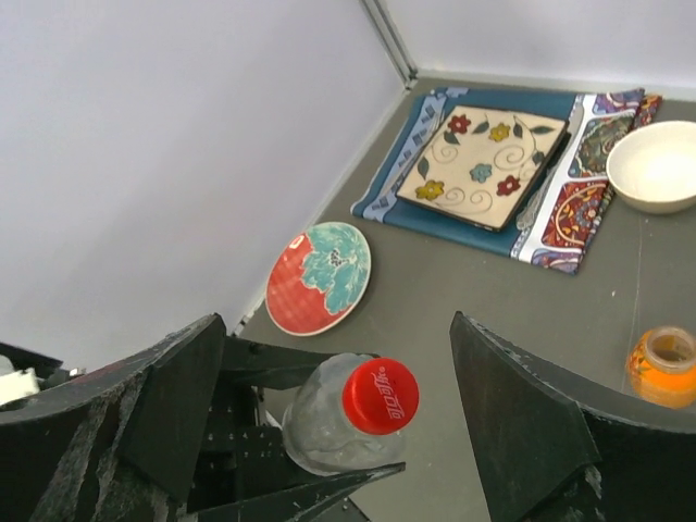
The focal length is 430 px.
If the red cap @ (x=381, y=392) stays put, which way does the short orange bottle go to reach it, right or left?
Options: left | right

left

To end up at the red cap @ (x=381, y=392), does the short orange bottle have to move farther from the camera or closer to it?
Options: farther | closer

closer

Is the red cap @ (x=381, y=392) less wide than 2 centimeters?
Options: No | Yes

No

